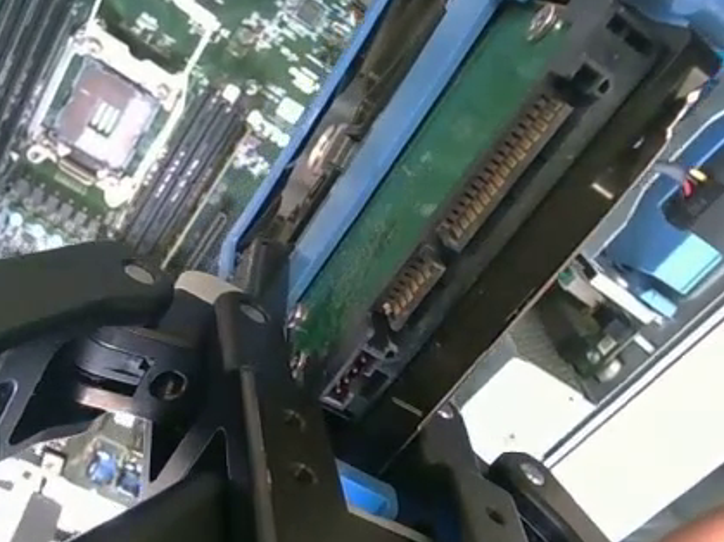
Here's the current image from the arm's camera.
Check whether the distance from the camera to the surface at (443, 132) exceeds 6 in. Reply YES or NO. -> NO
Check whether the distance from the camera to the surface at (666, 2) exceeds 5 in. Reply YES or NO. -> NO
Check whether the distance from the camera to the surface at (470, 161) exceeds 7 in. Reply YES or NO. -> NO
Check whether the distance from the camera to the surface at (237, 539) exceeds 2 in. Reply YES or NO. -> YES
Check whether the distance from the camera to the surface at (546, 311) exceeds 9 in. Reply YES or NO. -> YES
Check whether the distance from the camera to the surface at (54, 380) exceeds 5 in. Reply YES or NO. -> NO
